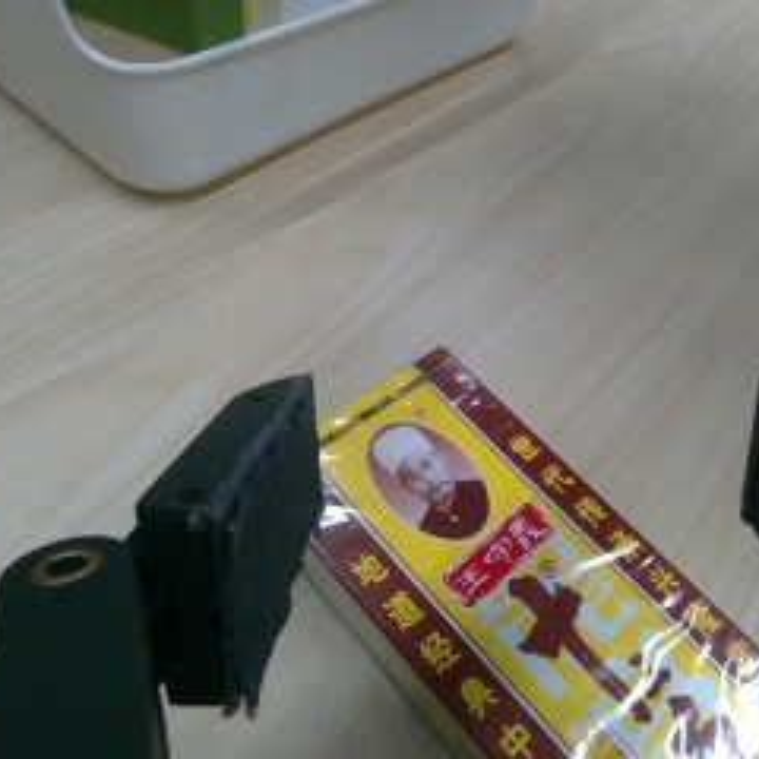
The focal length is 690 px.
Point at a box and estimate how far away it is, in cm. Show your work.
Pixel: (561, 653)
Edges: (432, 723), (624, 522)
Apparent size = sqrt((624 - 432)^2 + (723 - 522)^2) = 278 px
Real size ≈ 6.0 cm
Depth = focal length * real size / apparent size = 690 * 6.0 / 278 = 14.9 cm
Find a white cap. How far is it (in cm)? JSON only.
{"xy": [403, 441], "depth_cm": 16.1}
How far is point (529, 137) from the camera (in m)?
0.28
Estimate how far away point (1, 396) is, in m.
0.17
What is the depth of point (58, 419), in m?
0.17
